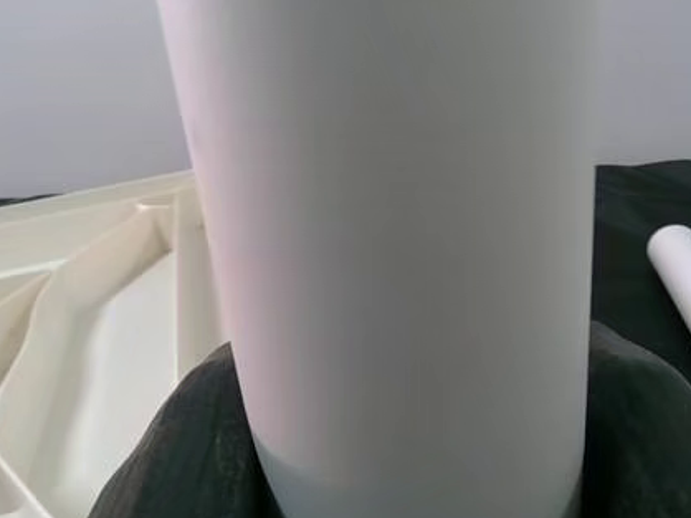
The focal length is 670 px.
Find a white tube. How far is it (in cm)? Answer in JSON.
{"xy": [381, 62], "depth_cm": 5.2}
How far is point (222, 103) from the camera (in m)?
0.057
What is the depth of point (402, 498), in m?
0.061
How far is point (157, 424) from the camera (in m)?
0.067
